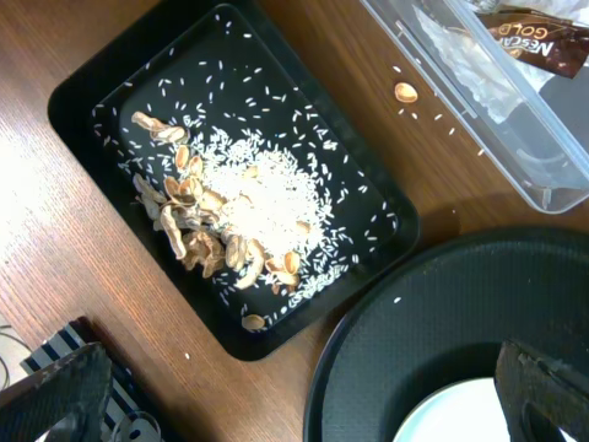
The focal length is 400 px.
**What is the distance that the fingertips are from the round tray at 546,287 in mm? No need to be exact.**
Approximately 328 mm

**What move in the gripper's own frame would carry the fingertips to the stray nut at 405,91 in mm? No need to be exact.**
Right: 85 mm, up: 22 mm, forward: 287 mm

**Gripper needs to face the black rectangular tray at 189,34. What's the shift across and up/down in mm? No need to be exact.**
Left: 102 mm, up: 66 mm

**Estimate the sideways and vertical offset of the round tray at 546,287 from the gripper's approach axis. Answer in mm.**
Right: 210 mm, down: 132 mm

